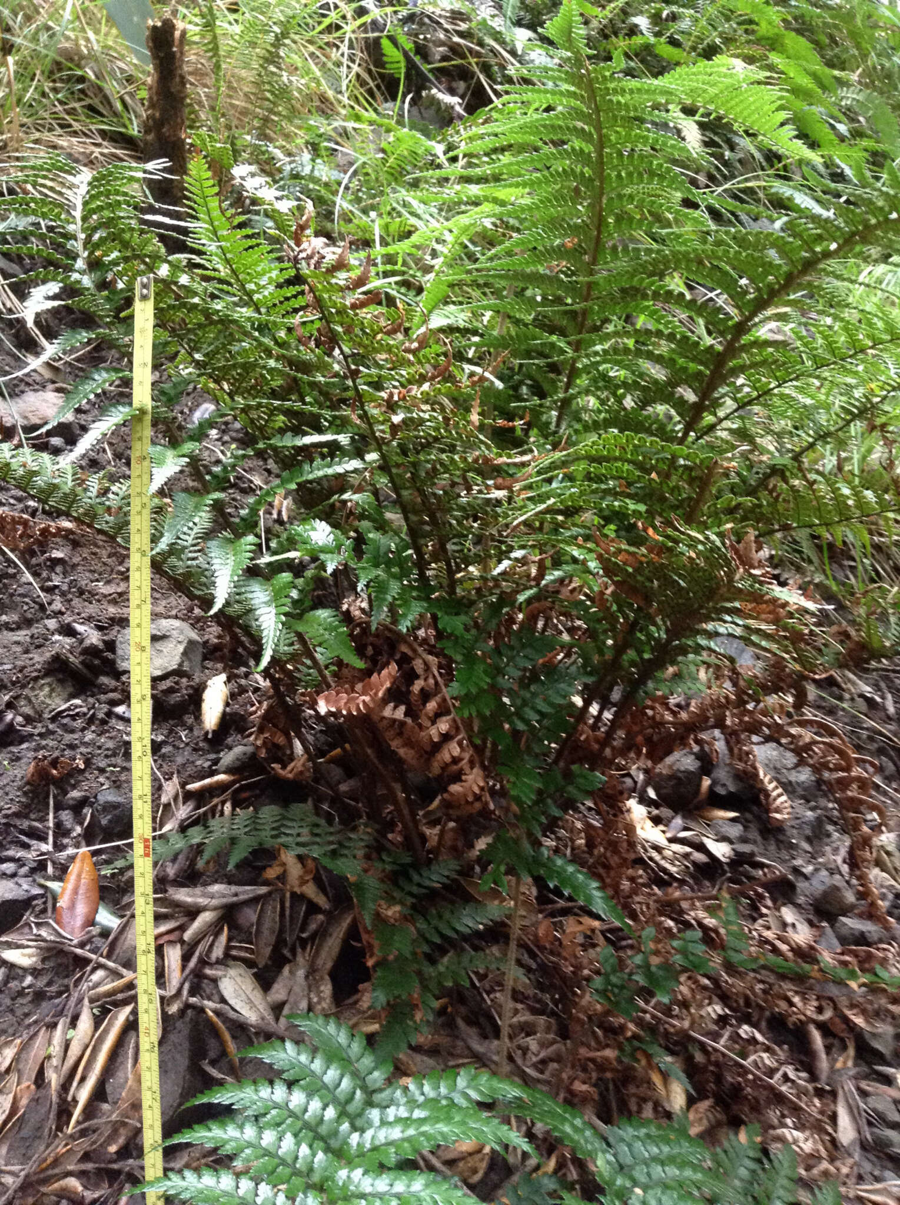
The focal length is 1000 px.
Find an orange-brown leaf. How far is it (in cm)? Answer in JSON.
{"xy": [79, 896], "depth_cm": 74.9}
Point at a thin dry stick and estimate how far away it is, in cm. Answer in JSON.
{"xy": [508, 979], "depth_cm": 71.6}
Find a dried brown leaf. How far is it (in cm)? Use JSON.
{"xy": [99, 1058], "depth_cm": 69.0}
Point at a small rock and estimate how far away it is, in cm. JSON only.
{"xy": [165, 649], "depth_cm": 90.2}
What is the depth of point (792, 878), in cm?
95.8
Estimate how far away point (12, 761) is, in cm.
81.5
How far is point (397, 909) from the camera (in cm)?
71.1
